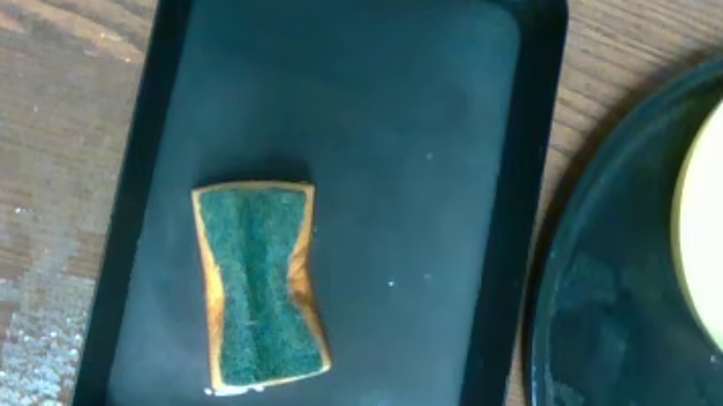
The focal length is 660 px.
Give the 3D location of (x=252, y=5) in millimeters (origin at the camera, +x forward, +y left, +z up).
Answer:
(334, 53, 97)

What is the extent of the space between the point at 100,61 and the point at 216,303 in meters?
0.127

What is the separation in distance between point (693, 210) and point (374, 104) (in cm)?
19.0

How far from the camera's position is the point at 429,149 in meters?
0.346

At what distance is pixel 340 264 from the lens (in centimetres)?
33.3

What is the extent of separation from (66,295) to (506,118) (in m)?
0.235

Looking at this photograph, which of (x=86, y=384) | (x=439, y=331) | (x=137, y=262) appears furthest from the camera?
(x=439, y=331)

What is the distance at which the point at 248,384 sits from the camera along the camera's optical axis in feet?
0.957

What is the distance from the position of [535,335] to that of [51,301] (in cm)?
23.4

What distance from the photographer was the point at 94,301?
277 mm

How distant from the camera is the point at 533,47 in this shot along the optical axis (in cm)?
34.9

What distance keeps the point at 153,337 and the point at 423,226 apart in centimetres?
14.2

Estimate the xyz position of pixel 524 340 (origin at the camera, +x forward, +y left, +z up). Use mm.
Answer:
(348, -89, -74)

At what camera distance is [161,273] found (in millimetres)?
316

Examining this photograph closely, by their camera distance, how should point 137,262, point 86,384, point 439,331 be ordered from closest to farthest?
1. point 86,384
2. point 137,262
3. point 439,331

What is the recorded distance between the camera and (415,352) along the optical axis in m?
0.336

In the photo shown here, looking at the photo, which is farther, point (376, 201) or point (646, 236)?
point (646, 236)

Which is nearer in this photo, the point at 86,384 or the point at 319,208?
the point at 86,384

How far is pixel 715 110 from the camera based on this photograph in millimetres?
365

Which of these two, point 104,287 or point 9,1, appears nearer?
point 104,287

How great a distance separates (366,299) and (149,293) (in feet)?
0.340

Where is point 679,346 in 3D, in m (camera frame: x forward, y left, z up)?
(0.365, -0.184, -0.083)

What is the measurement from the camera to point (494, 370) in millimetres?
324
